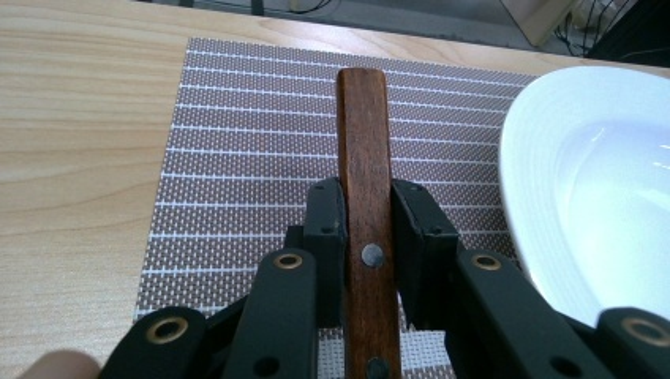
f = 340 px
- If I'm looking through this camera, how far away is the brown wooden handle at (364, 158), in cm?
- ~9.6 cm
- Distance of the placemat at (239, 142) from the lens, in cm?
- ~14.8 cm
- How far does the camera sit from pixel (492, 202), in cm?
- ~15.9 cm
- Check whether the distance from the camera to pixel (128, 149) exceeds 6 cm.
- yes
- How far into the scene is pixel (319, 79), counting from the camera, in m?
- ~0.181 m
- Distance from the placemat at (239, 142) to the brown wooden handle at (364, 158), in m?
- ~0.073 m
